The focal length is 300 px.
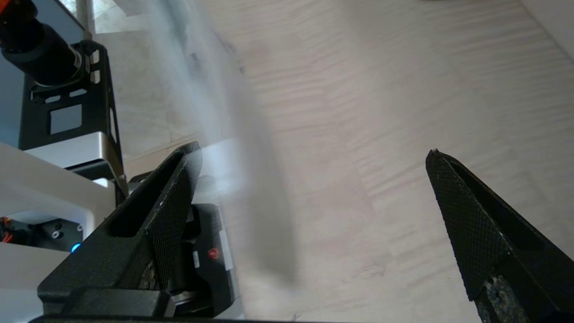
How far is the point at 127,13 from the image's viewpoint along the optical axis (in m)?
1.620

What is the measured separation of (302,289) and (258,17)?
297 millimetres

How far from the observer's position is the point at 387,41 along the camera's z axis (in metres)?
0.308

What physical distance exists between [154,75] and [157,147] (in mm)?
399

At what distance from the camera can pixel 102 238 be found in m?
0.075

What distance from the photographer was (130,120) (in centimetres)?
132.0

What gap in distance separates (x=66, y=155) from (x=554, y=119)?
642 mm

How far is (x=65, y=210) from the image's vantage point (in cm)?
38.5

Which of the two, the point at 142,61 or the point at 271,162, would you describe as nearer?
the point at 271,162

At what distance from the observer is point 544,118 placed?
0.826 feet

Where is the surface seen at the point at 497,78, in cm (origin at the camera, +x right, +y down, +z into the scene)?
(20.0, -7.9, 27.4)

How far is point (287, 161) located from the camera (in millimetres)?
271

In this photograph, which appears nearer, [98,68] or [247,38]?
[247,38]

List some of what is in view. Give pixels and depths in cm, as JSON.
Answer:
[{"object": "counter", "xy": [385, 89], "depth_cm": 28.6}, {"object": "printed bag", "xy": [234, 135], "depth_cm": 29.1}]

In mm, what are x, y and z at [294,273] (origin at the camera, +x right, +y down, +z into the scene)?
(6, 88, 232)

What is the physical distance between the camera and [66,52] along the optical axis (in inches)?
20.67

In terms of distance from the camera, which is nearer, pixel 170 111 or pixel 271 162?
pixel 271 162

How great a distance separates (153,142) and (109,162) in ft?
2.674
